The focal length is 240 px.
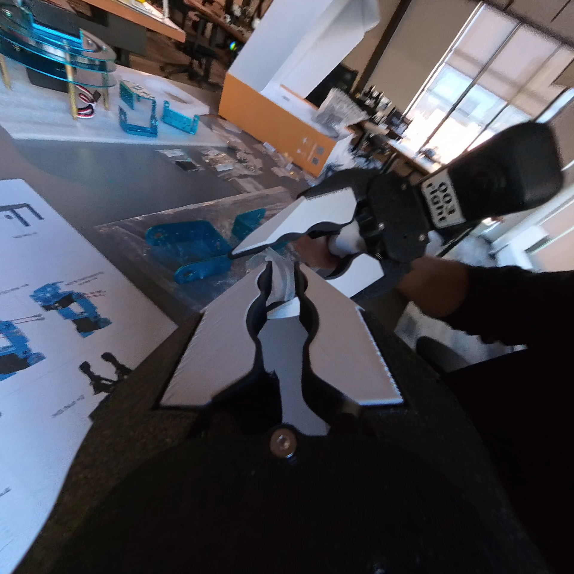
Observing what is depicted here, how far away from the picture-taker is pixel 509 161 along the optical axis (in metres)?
0.125

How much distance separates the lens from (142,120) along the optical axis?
0.389 metres

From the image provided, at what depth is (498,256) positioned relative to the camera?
14.535 feet

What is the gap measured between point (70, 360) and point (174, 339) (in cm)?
12.4

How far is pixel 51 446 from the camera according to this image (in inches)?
4.93

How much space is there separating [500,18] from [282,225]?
23.572ft

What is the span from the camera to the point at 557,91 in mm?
4105

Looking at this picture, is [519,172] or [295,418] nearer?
[519,172]

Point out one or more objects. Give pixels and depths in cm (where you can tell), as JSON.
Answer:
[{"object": "blue acrylic chassis", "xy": [56, 56]}, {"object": "orange box", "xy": [273, 118], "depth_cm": 54.7}, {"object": "crumpled bag", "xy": [281, 287], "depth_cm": 15.3}]

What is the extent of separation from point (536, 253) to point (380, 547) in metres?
5.086

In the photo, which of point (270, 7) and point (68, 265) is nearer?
point (68, 265)

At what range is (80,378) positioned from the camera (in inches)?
5.85

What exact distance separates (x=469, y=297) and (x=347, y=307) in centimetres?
36.8

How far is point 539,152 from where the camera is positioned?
0.121 meters

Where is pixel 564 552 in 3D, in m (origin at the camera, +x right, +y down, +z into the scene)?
(0.200, 0.191, 0.173)

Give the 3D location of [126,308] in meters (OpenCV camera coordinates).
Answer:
(-0.126, 0.017, 0.189)

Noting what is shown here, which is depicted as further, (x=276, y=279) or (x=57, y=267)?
(x=57, y=267)

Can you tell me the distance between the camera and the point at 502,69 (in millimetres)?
4386
